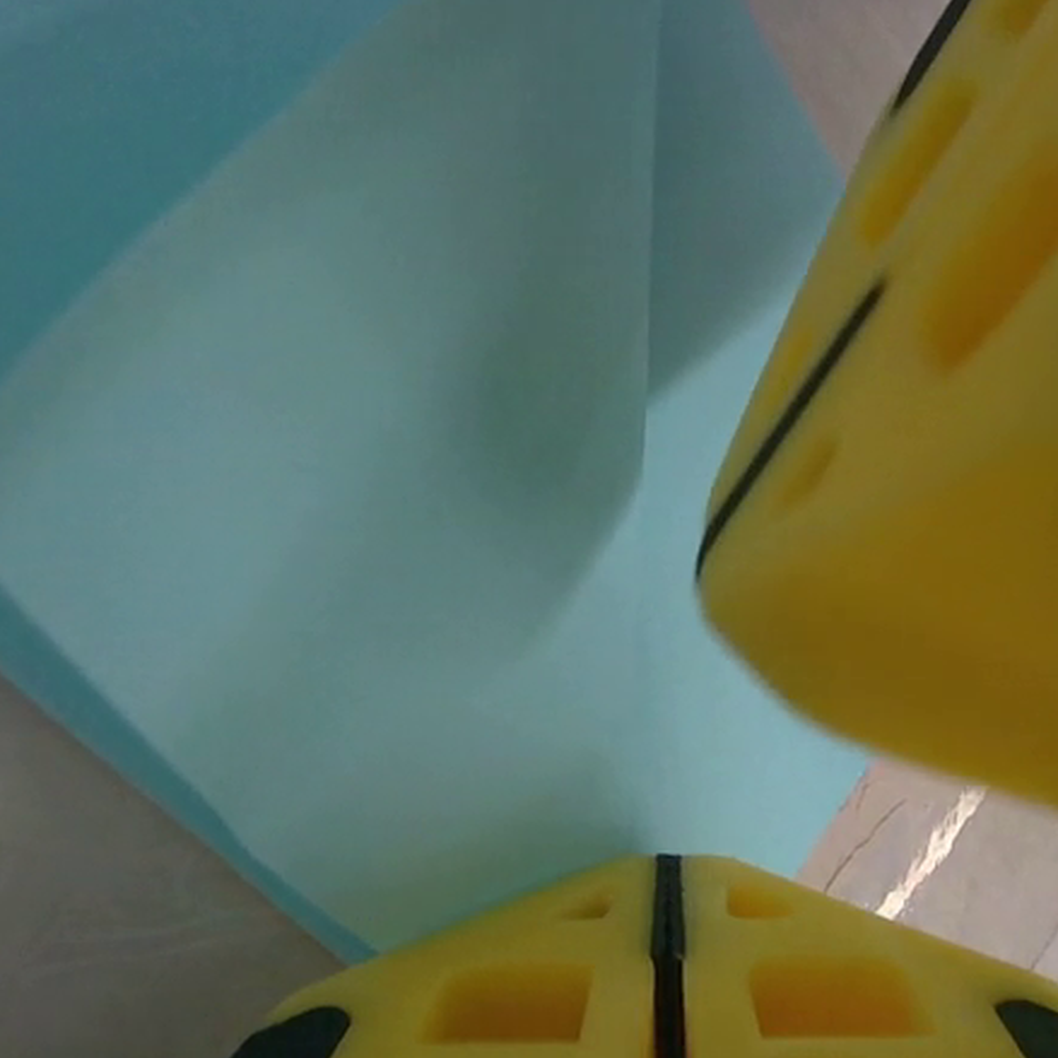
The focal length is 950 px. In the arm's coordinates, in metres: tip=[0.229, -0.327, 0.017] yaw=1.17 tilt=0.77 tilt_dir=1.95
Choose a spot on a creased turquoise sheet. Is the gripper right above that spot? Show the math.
Creased turquoise sheet: pixel (331, 497)
Spot straight below the gripper: (647, 897)
Error right in the image: about -0.033 m
Error up in the image: about 0.039 m
Image right, in the arm's axes = (cos(yaw), sin(yaw)) = (cos(1.17), sin(1.17)) = (0.390, 0.921)
Image up, in the arm's axes = (-sin(yaw), cos(yaw)) = (-0.921, 0.390)
Move = error right * image right + error up * image up = -0.033 * (0.390, 0.921) + 0.039 * (-0.921, 0.390) = (-0.049, -0.015) m
Goal = tip + move = (0.229, -0.327) + (-0.049, -0.015) = (0.180, -0.342) m
Distance to move = sqrt((-0.049)^2 + (-0.015)^2) = 0.051 m
Lined up (within 0.02 m)? 0.051 >= 0.02, so no
